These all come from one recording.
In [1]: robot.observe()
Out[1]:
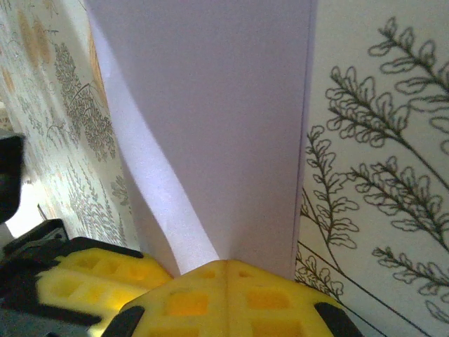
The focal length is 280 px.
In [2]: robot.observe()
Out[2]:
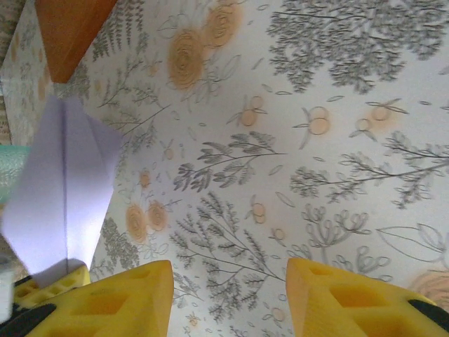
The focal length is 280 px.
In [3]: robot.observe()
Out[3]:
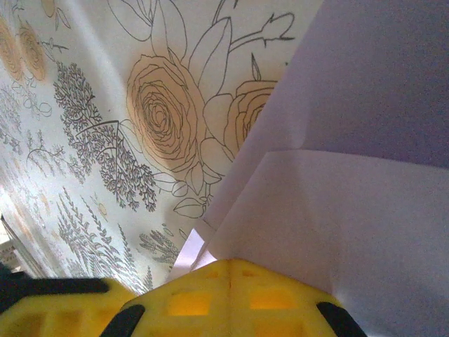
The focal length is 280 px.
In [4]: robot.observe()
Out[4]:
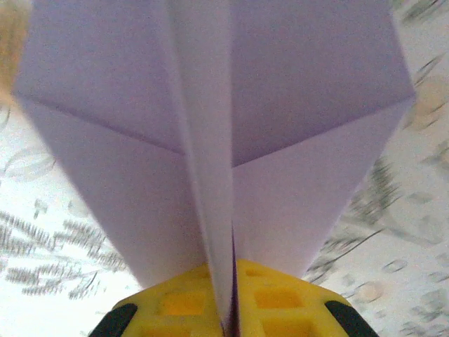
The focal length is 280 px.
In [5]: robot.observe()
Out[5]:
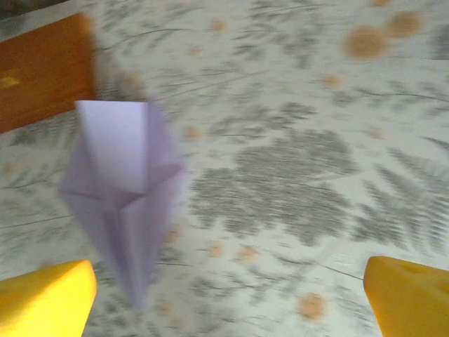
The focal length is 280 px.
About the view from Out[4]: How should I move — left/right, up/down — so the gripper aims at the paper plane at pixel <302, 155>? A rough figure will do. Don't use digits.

Two centimetres to the right and four centimetres up.

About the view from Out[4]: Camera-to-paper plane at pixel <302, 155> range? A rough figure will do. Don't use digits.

Eight centimetres.

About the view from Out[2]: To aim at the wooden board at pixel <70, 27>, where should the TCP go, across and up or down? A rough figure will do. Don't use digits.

Eighteen centimetres to the left and nine centimetres up.

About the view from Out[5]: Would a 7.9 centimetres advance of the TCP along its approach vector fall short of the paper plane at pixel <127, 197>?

Yes.

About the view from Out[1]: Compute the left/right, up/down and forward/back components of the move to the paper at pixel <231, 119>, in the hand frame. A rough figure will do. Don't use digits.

Zero centimetres to the right, five centimetres up and zero centimetres back.

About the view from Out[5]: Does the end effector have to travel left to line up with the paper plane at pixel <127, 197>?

Yes.

